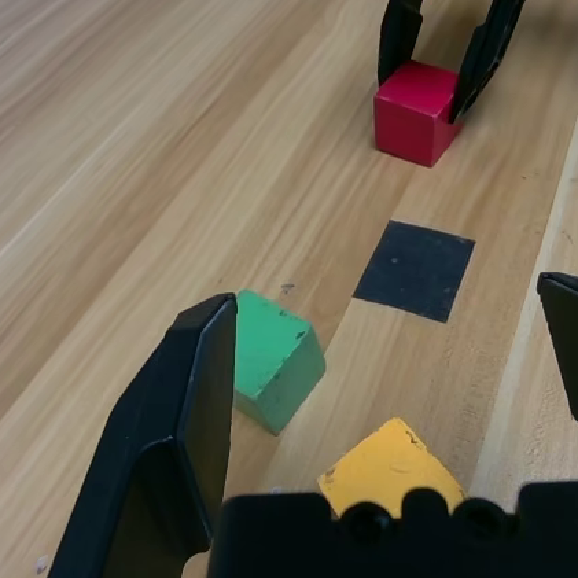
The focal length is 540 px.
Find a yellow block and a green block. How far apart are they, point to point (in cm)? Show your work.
Yellow block: pixel (391, 463), depth ≈ 18.6 cm
Green block: pixel (272, 357), depth ≈ 22.3 cm
Offset in the image plane ≈ 5.4 cm
Depth offset = 22.3 − 18.6 = 3.7 cm
Straight-line distance = √(offset in the image plane² + depth offset²) = √(5.4² + 3.7²) = 6.5 cm
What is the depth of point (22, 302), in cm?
31.3
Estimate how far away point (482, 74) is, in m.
0.292
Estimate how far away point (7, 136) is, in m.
0.411
